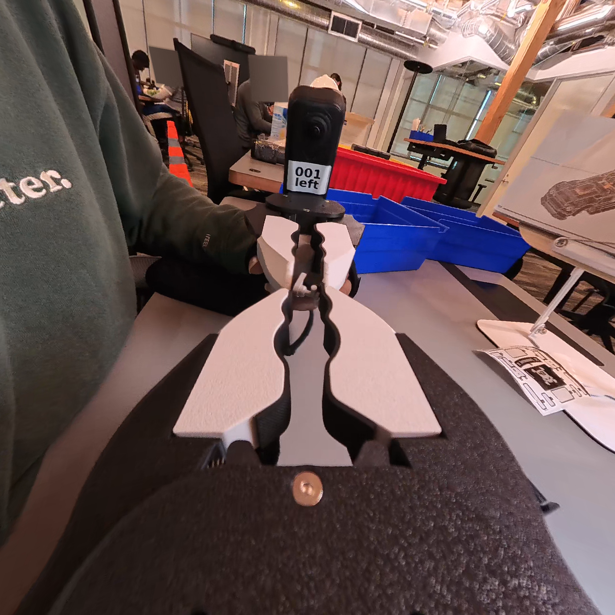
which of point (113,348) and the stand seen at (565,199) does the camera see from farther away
The stand seen at (565,199) is the farther one.

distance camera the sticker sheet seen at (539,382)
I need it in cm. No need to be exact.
The sticker sheet seen at (539,382) sits about 32 centimetres away.

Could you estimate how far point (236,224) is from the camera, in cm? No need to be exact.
The depth is 33 centimetres.

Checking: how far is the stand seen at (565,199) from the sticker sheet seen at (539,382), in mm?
Approximately 233 millimetres.

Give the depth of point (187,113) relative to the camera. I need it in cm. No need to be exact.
Roughly 365 centimetres from the viewpoint.

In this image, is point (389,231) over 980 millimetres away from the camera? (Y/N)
N

